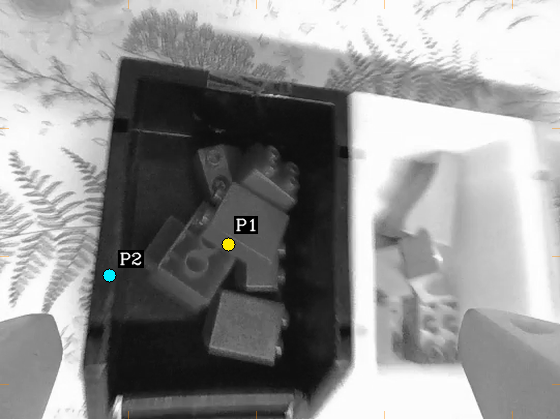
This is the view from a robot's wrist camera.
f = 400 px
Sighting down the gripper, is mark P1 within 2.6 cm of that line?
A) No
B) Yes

A)

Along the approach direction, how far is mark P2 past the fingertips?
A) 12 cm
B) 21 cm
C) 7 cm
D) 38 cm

C)

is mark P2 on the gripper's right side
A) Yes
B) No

B)

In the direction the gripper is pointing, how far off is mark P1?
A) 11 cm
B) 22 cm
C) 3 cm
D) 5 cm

A)

